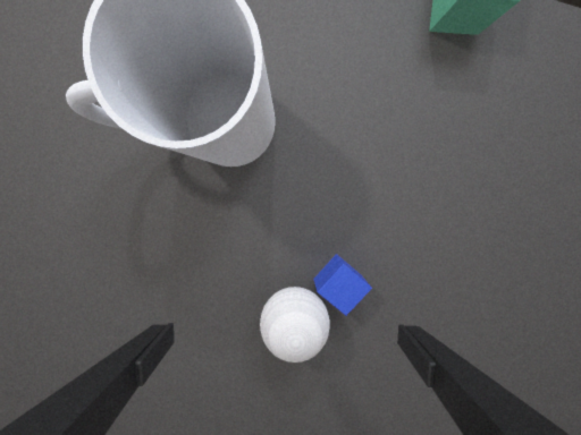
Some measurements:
depth from camera for the mug located at x=178, y=76
Use centimeters. No need to be exact.
=> 18 cm.
distance camera the cube located at x=340, y=284
Use centimeters. No need to be exact.
=> 20 cm.
For the ball located at x=294, y=324 and the surface at x=381, y=70, which is farther from the camera?
=> The surface at x=381, y=70.
what depth is the surface at x=287, y=102 at
Use centimeters. No need to be exact.
=> 21 cm.
depth check: the surface at x=16, y=71 vs the surface at x=518, y=349, which is farther
=> The surface at x=518, y=349.
From where this photo was taken, how far away is the surface at x=365, y=216? Use centimeters. No need to be exact.
=> 22 cm.
Find the real distance, not the image one, between the cube located at x=340, y=284 and the ball located at x=294, y=324. Use centimeters. No need to be exact.
=> 5 cm.
